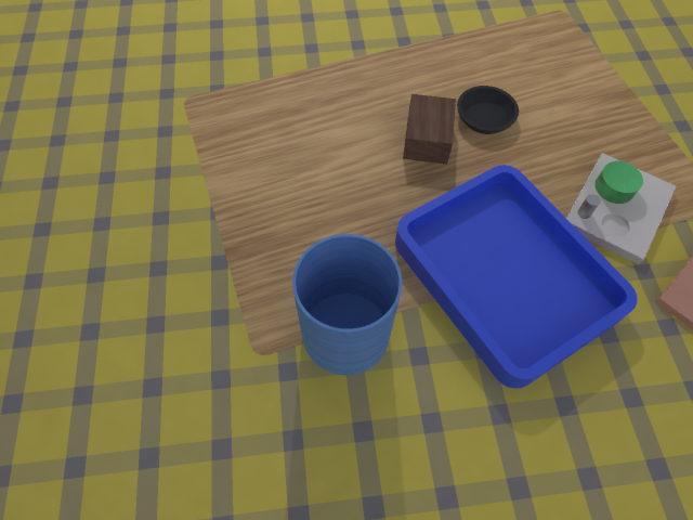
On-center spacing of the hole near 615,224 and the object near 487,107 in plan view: 0.180 m
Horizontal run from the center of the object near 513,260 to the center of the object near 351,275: 0.159 m
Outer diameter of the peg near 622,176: 0.039 m
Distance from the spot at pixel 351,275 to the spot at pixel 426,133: 0.180 m
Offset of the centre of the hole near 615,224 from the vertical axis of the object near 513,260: 0.120 m
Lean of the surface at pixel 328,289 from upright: 1°
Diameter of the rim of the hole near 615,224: 0.026 m
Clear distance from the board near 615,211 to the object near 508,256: 0.010 m
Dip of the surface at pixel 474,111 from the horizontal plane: 0°
